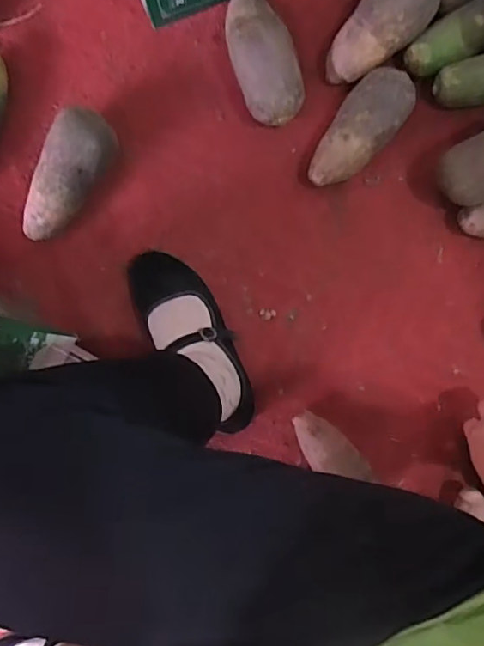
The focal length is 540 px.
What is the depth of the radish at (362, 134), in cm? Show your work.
Opposite edges: (406, 72), (314, 184)
Actual size ≈ 17.5 cm
Apparent size = √((406 − 314)² + (184 − 72)²) = 145 px
Depth = focal length × actual size / apparent size = 540 × 17.5 / 145 = 65.2 cm
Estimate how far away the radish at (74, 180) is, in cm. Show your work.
Opposite edges: (97, 112), (33, 241)
Actual size ≈ 17.6 cm
Apparent size = √((97 − 33)² + (241 − 112)²) = 144 px
Depth = focal length × actual size / apparent size = 540 × 17.6 / 144 = 66.0 cm
